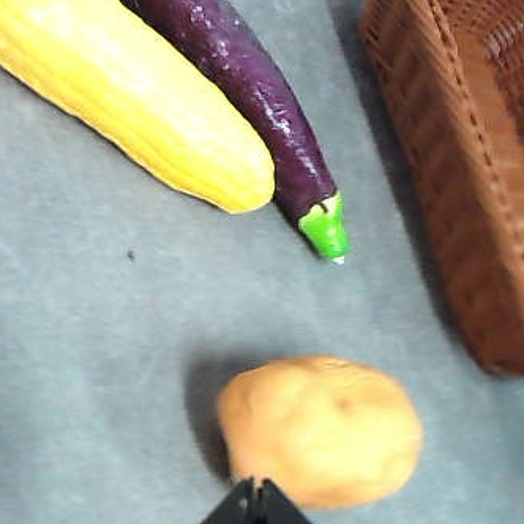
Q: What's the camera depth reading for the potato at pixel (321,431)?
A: 244 millimeters
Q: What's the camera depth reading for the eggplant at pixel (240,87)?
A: 310 millimeters
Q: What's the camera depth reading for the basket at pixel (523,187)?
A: 514 millimeters
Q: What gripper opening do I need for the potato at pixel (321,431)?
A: 55 millimeters
